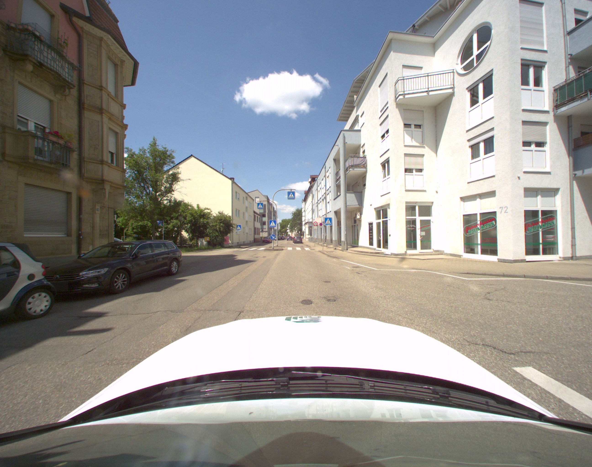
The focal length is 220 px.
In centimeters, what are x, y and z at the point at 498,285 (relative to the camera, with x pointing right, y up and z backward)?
(566, -151, -633)

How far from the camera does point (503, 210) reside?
400 inches

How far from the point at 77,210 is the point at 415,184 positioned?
57.1ft

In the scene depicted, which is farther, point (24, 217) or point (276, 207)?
point (276, 207)

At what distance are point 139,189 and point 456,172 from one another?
1072 inches

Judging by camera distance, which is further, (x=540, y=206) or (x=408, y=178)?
(x=408, y=178)

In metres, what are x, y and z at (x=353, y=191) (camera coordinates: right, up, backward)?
(5.42, 4.06, -22.44)

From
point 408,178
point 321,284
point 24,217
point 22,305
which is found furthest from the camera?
point 408,178

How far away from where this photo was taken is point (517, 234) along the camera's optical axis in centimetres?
985

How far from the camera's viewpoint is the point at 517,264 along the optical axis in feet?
31.2

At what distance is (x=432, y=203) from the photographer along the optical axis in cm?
1406

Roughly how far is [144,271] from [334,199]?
18.6 m

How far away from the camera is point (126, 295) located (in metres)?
6.19

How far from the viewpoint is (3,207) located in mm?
6967

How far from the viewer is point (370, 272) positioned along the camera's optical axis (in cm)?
911

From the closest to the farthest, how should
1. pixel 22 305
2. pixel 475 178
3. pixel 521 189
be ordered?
pixel 22 305
pixel 521 189
pixel 475 178

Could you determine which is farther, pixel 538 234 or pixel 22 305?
pixel 538 234

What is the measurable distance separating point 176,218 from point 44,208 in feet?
66.5

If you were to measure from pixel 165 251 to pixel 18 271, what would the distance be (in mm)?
4824

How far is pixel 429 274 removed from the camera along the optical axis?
8.48m

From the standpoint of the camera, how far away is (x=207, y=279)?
805 centimetres

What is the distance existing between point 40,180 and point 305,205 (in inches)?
2334

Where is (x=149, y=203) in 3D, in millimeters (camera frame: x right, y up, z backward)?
(-13217, 2525, -19469)
